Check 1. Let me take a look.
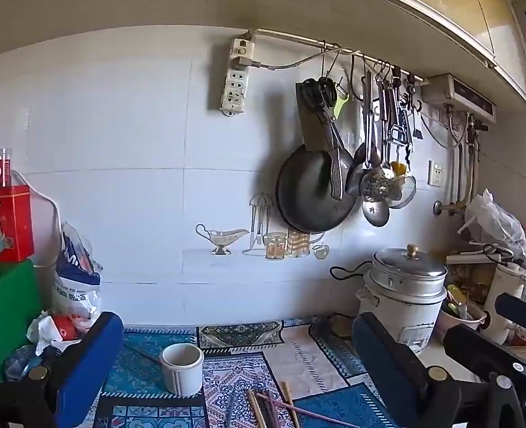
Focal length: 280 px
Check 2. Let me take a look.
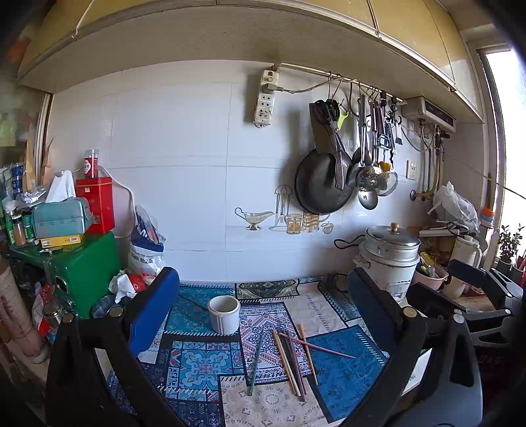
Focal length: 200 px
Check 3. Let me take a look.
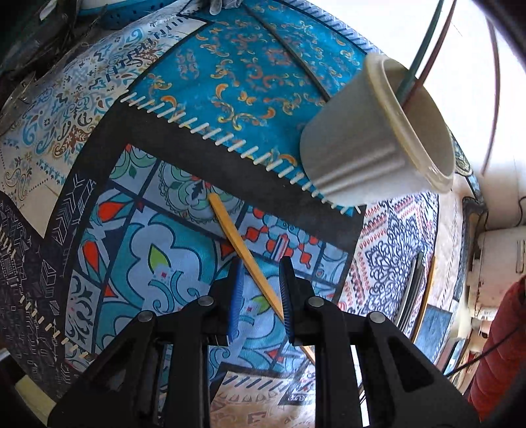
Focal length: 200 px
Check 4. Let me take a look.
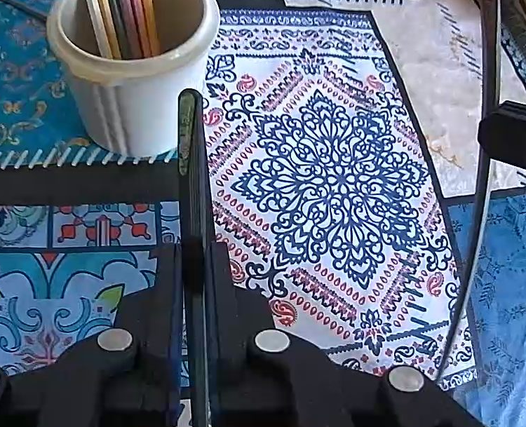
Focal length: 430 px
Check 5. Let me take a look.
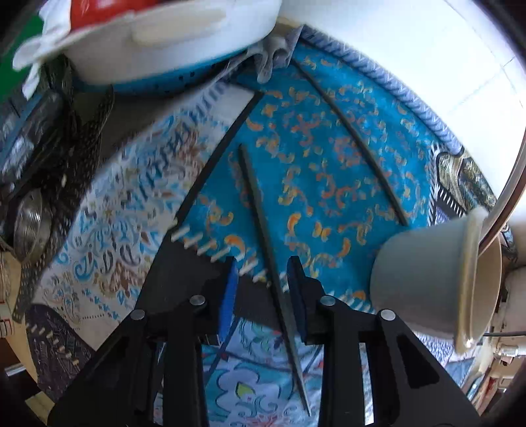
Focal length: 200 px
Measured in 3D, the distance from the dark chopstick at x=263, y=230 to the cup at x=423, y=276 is 11.1cm.
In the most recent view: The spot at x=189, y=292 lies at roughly 12.0cm from the camera.
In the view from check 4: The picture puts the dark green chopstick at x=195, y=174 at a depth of 13.2cm.
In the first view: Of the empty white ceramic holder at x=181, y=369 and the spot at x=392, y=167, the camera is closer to the empty white ceramic holder at x=181, y=369.
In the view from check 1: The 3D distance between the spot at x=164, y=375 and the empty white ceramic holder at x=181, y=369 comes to 5.9cm.
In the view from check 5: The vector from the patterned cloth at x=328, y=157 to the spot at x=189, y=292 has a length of 14.8cm.
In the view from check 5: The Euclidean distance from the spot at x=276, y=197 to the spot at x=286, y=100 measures 9.6cm.
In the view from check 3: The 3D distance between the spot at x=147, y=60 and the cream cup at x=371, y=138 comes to 19.5cm.
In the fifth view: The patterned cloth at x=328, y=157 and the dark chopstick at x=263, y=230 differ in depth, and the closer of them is the dark chopstick.
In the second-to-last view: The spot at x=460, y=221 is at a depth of 30.4cm.
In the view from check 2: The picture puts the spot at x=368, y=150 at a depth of 62.9cm.
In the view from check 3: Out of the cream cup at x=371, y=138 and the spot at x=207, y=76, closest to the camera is the cream cup at x=371, y=138.
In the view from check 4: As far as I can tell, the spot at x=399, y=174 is 30.9cm from the camera.
